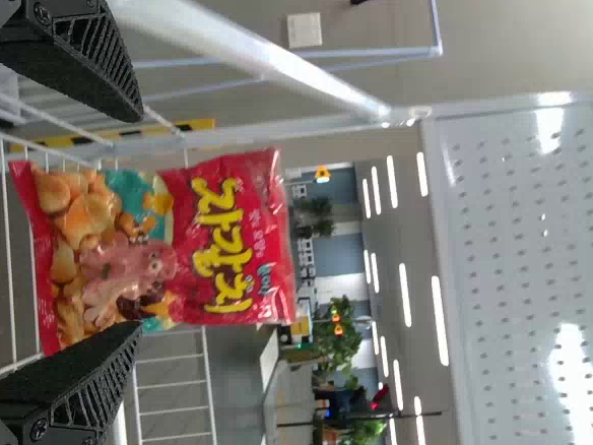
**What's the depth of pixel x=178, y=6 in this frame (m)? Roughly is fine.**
0.19 m

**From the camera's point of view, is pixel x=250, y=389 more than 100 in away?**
yes

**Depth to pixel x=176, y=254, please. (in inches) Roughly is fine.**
13 in

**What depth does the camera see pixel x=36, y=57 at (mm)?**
123 mm

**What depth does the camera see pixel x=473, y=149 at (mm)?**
398 mm

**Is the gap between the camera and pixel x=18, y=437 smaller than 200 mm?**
yes

